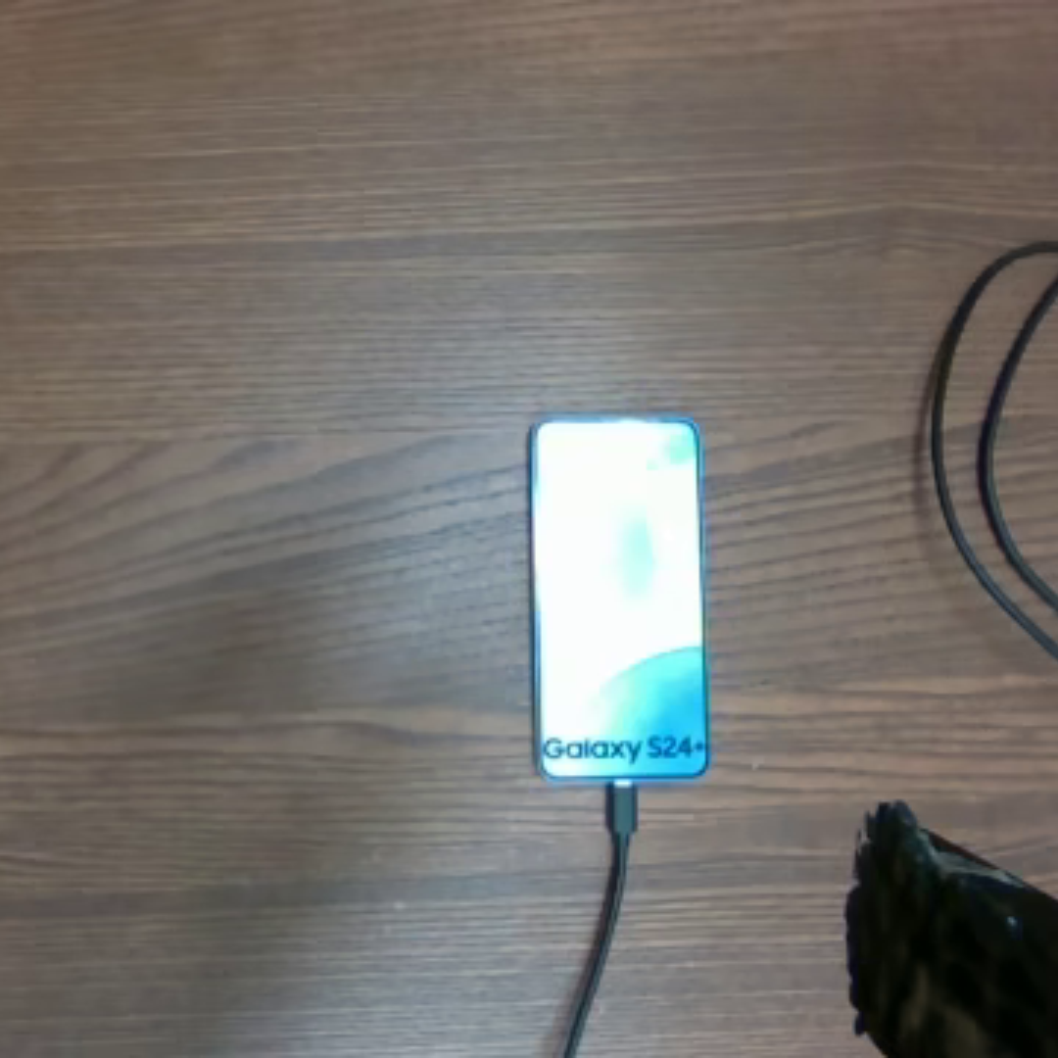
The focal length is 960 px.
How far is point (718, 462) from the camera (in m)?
0.432
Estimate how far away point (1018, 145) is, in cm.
45.4
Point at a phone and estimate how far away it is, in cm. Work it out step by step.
Pixel: (618, 468)
Edges: (613, 419), (623, 778)
Apparent span = sqrt((623 - 613)^2 + (778 - 419)^2) = 359 px
Physical span: about 15.5 cm
Distance = focal length * physical span / apparent span = 960 * 15.5 / 359 = 41.4 cm
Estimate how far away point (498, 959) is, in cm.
40.8
